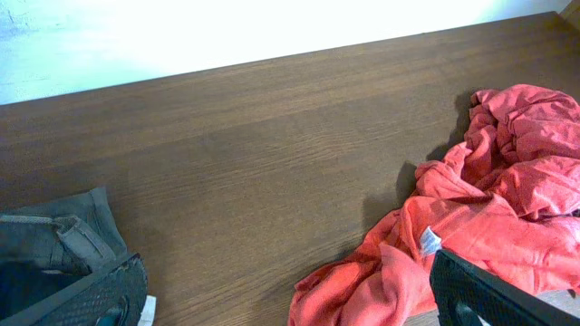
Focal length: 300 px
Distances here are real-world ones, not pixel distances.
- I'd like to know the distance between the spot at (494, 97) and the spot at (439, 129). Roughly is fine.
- ~0.12 meters
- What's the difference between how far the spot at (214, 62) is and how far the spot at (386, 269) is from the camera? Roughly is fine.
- Just about 0.20 meters.
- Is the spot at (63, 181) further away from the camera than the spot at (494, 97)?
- Nope
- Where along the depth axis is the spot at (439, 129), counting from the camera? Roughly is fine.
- It's roughly 0.55 meters from the lens.
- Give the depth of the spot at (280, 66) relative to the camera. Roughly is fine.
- 0.58 meters or so.
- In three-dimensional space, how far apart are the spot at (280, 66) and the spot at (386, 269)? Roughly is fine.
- Just about 0.42 meters.
